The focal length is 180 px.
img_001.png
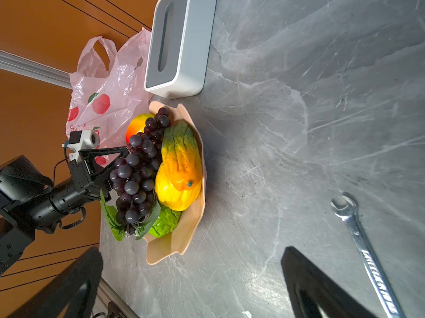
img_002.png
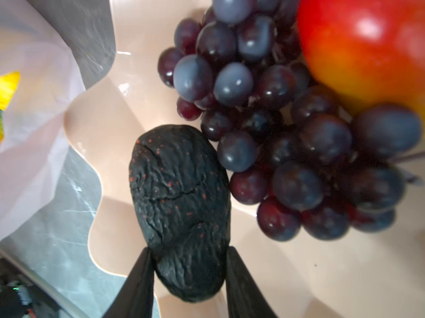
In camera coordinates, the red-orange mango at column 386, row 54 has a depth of 64 mm.
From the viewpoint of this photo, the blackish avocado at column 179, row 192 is 83 mm away.
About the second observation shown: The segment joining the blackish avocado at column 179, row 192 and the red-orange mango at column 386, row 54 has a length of 88 mm.
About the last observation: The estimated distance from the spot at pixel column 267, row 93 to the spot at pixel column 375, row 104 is 40 mm.
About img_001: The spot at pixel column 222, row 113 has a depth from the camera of 295 mm.
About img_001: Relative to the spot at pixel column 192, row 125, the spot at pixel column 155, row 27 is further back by 110 mm.
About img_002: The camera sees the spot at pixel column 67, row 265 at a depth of 268 mm.
